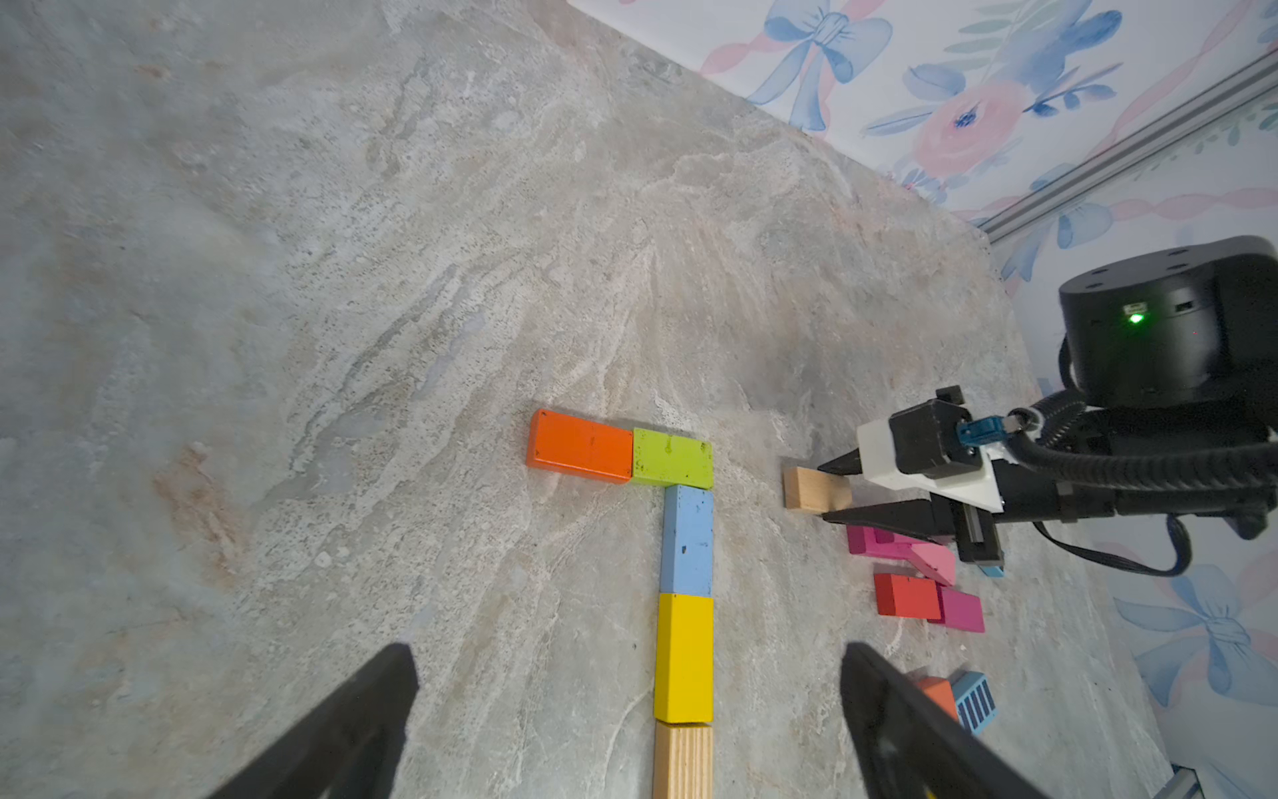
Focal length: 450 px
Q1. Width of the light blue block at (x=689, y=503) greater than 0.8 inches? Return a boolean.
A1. true

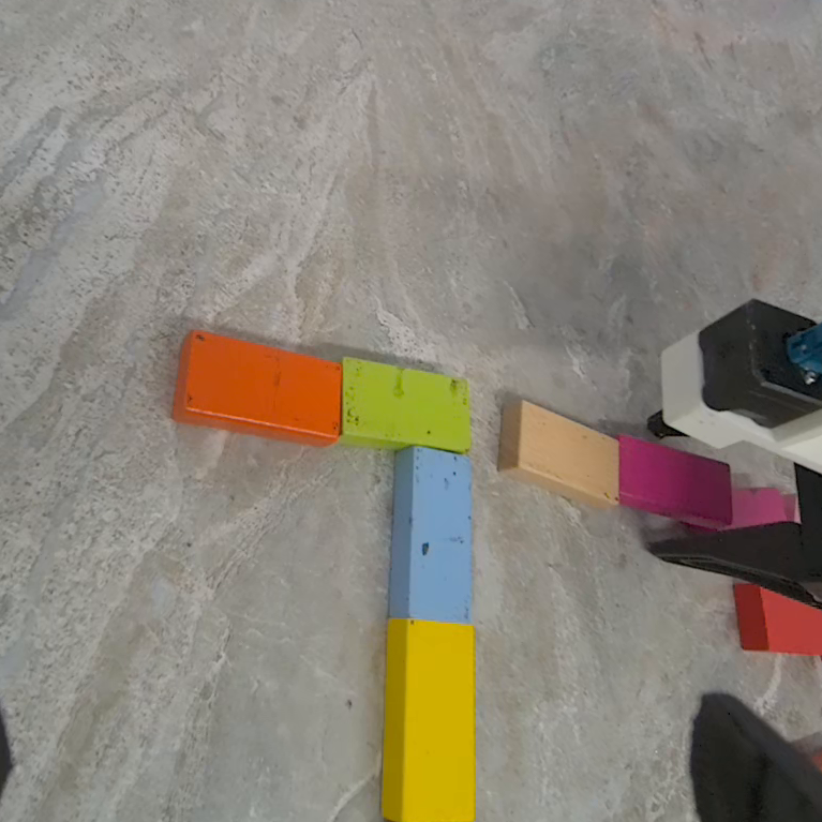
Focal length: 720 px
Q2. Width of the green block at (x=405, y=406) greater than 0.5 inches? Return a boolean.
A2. true

